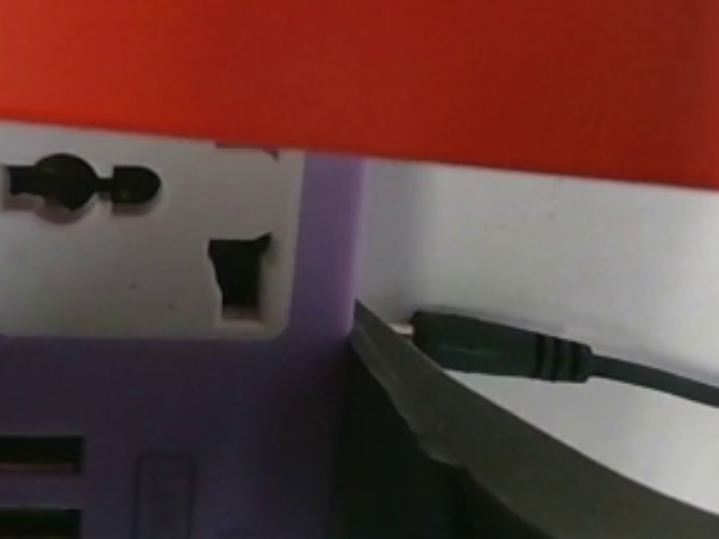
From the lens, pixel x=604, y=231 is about 16.8 cm away.
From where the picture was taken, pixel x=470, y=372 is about 16.7 cm away.
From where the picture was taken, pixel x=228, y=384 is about 11.8 cm away.
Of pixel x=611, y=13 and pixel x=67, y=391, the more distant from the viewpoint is pixel x=67, y=391.
